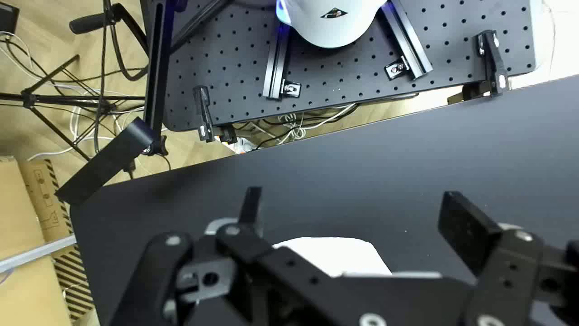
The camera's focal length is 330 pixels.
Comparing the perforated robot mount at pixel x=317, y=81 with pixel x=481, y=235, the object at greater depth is the perforated robot mount at pixel x=317, y=81.
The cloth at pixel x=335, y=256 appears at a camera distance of 63.2 cm.
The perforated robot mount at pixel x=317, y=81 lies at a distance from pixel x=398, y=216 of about 29.0 cm.
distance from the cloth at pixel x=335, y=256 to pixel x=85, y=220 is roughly 54.7 cm
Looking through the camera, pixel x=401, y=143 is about 59.8 cm away.
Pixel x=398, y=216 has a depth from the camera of 61.6 cm.
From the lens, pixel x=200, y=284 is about 10.9 cm away.
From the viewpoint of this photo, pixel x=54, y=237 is 154.0 cm away.
